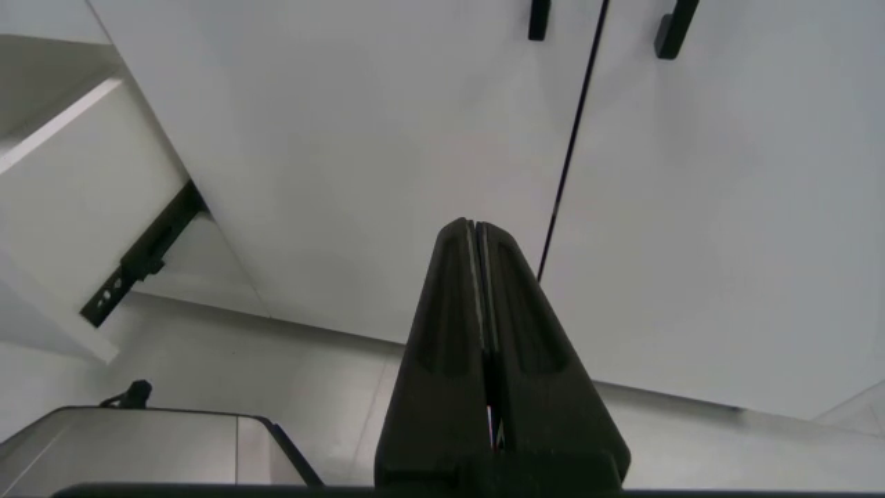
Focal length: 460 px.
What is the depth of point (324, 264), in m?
0.602
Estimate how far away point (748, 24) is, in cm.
30.9
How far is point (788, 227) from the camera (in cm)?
43.9
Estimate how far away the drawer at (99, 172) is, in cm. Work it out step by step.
Physical size ≈ 28.1 cm
Edges: (99, 71), (99, 358)
Apparent size = 358 - 71 = 287 px
Distance = focal length × physical size / apparent size = 460 × 28.1 / 287 = 45.0 cm
